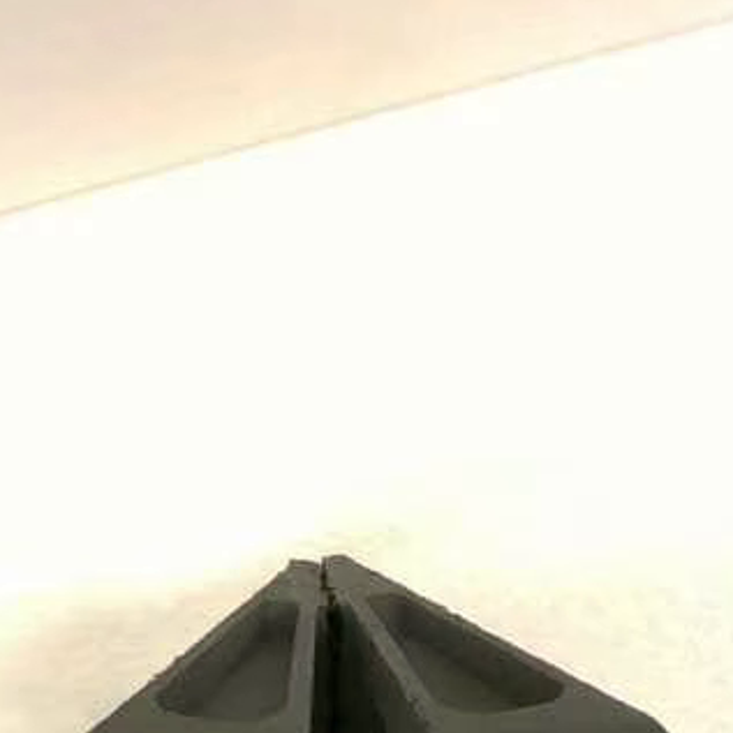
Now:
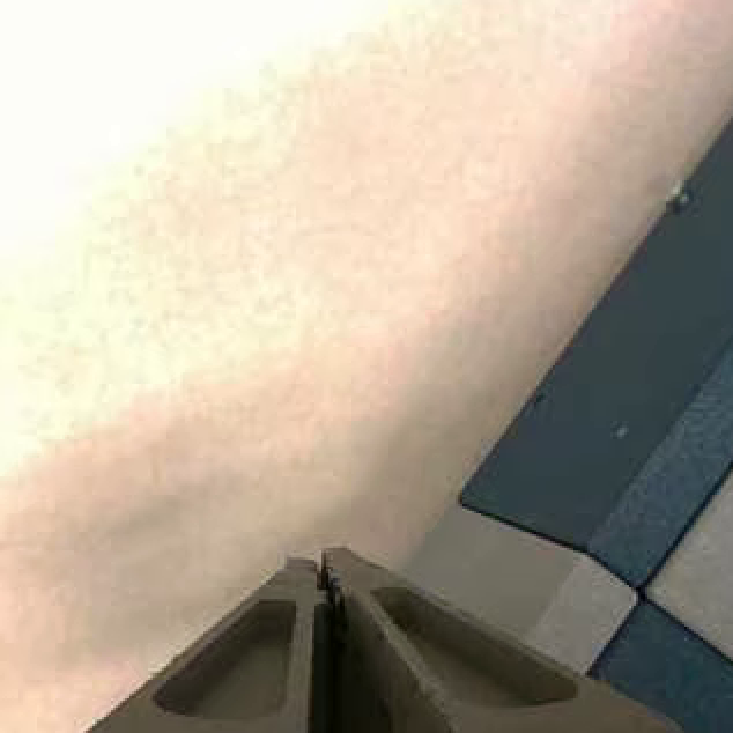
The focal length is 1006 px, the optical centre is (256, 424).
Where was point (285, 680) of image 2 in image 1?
on the gripper
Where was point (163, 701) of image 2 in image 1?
on the gripper
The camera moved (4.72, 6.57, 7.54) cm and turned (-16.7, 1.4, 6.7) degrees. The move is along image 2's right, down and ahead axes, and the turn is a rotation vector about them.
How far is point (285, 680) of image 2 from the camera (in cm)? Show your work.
Same point in image 1: it moves with the camera, so can't triangulate
Estimated depth ≈ 9.8 cm
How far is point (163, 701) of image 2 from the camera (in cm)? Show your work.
Same point in image 1: it moves with the camera, so can't triangulate
Estimated depth ≈ 9.2 cm
